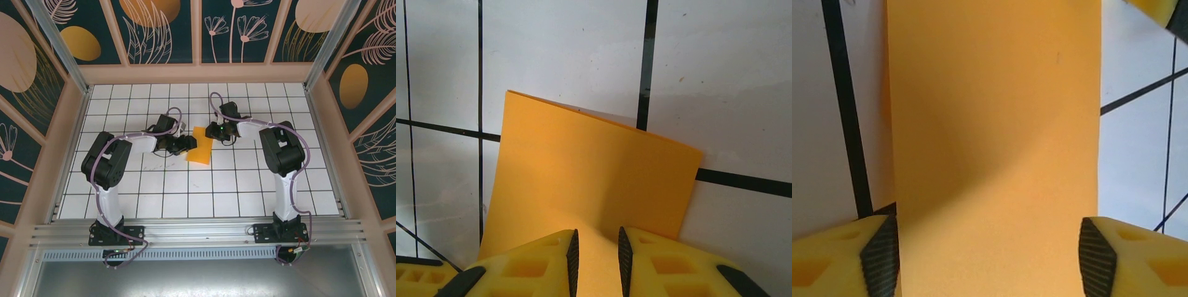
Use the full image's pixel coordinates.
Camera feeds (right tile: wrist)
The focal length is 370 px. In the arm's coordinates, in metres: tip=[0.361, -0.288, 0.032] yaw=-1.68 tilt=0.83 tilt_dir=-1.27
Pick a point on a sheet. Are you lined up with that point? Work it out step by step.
Sheet: at (995, 60)
Spot straight below the gripper: (939, 207)
Gap right in the image ≈ 0.022 m
Gap up in the image ≈ 0.043 m
Image right, in the arm's axes = (cos(yaw), sin(yaw)) = (cos(-1.68), sin(-1.68)) = (-0.109, -0.994)
Image up, in the arm's axes = (-sin(yaw), cos(yaw)) = (0.994, -0.109)
Move = gap right * image right + gap up * image up = 0.022 * (-0.109, -0.994) + 0.043 * (0.994, -0.109) = (0.040, -0.027) m
Goal = tip + move = (0.361, -0.288) + (0.040, -0.027) = (0.401, -0.315) m
Length of the move = sqrt(0.040^2 + (-0.027)^2) = 0.048 m
Lined up (within 0.02 m)? 0.048 >= 0.02, so no
